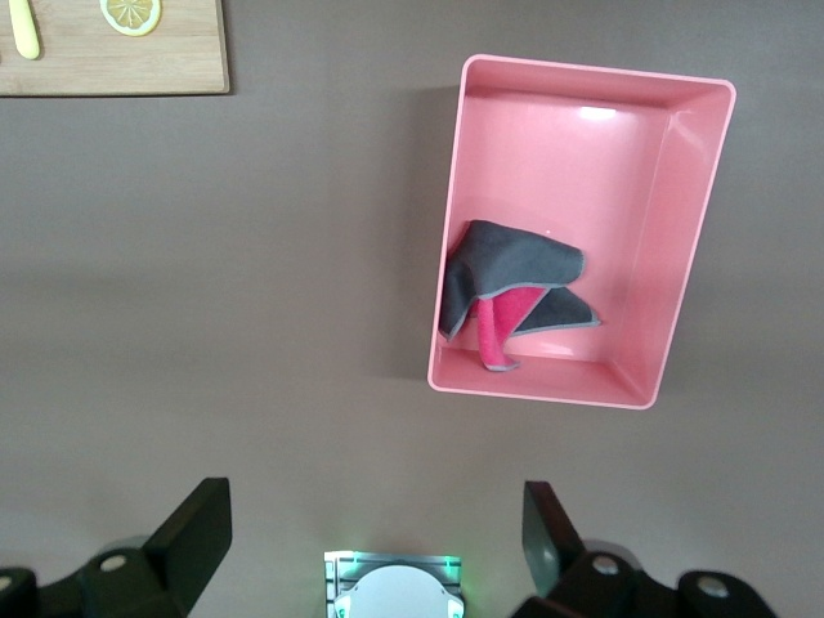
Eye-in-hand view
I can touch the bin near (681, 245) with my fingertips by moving 0.274 m right, 0.086 m up and 0.330 m forward.
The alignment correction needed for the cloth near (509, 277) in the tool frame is 0.119 m right and 0.051 m up.
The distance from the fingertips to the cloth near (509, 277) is 0.420 m.
